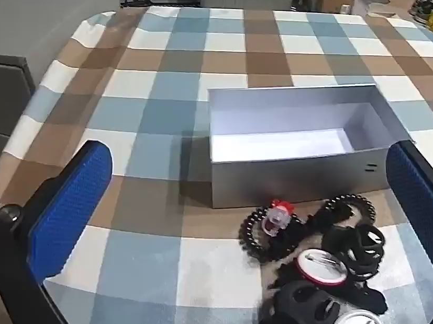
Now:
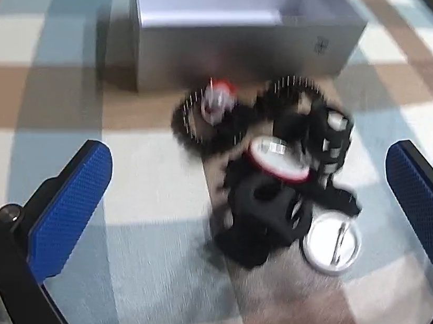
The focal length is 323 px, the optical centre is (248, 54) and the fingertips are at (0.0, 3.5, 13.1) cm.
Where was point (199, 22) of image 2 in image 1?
[265, 154]
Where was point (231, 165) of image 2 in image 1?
[283, 268]
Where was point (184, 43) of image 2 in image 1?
[251, 173]
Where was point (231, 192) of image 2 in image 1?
[278, 290]
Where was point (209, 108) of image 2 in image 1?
[269, 224]
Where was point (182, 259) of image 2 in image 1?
out of view
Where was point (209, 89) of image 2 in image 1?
[270, 209]
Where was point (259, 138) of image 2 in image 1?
[307, 251]
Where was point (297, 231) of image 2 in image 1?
out of view
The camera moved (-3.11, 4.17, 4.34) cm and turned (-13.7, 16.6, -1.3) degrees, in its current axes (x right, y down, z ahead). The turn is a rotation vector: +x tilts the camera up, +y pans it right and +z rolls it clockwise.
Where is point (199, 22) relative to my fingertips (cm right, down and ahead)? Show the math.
Match in image 1: (265, 154)
Lens distortion: too large to triangulate
Depth ~ 20.1 cm
Right of the camera = (x - centre x) * depth / focal length = (199 - 248) * 20.1 / 323 = -3.0 cm
Down from the camera = (y - centre y) * depth / focal length = (22 - 54) * 20.1 / 323 = -2.0 cm
Offset = (right, down, depth) - fingertips = (-3.0, -2.0, 20.1) - (0.0, 3.5, 13.1) = (-3.0, -5.5, 7.0) cm
Would closing now pinch that exact spot? no
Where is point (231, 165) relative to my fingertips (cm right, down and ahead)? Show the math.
Match in image 1: (283, 268)
Lens distortion: too large to triangulate
Depth ~ 19.0 cm
Right of the camera ~ -1.1 cm
Down from the camera ~ 6.8 cm
Offset = (right, down, depth) - fingertips = (-1.1, 6.8, 19.0) - (0.0, 3.5, 13.1) = (-1.1, 3.3, 5.9) cm
Would closing now pinch that exact spot? no
